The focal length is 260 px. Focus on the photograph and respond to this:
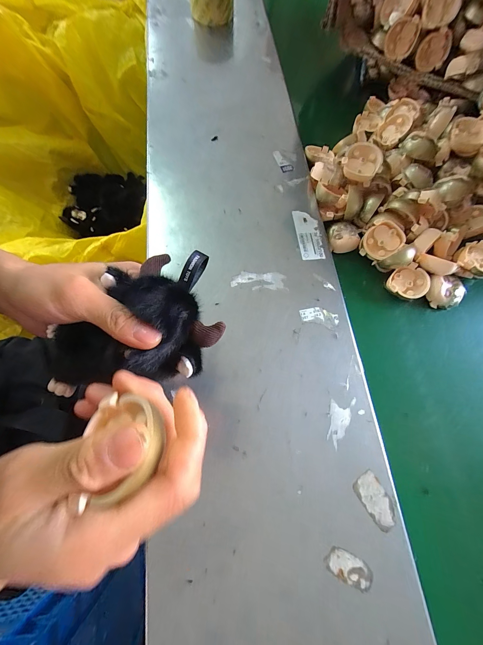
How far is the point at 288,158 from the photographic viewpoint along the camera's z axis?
1.306 feet

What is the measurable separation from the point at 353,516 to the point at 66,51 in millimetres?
1060

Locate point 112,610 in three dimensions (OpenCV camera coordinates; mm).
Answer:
(-297, 660, 597)

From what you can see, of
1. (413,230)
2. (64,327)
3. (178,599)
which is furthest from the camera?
(413,230)

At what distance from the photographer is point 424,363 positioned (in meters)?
0.329

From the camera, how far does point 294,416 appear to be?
0.274m

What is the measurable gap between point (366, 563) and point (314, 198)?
42.7 cm

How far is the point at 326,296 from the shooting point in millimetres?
324

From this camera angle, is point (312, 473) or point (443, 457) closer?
point (312, 473)

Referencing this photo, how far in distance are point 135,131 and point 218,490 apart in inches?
36.51

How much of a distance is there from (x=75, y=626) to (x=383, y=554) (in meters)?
0.578

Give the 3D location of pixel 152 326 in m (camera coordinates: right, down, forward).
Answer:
(-0.056, 0.003, 0.165)

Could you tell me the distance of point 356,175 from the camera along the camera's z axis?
0.352m

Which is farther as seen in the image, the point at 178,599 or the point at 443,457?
the point at 443,457

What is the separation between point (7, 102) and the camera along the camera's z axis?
26.10 inches

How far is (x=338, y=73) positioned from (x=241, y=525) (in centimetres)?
79.3

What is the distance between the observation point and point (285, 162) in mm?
397

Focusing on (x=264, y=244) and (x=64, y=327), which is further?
(x=264, y=244)

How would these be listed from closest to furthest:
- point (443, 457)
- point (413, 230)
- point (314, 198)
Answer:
point (443, 457) → point (413, 230) → point (314, 198)

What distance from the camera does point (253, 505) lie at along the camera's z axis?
24.6cm

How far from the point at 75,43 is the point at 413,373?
40.06 inches

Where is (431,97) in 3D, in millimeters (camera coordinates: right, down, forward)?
(324, -385, 444)

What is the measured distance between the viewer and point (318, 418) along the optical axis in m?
0.276
